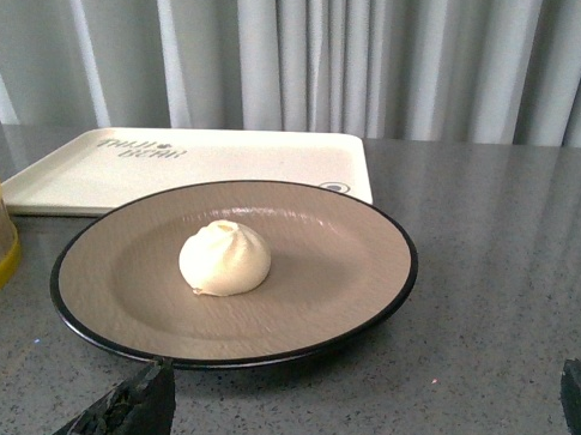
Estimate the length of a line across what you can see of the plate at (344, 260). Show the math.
True span: about 21.0 cm
Edge pixels: (52, 274), (416, 274)
Apparent span = 416 - 52 = 364 px
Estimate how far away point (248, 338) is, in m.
0.255
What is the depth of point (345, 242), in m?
0.345
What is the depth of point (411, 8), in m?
0.637
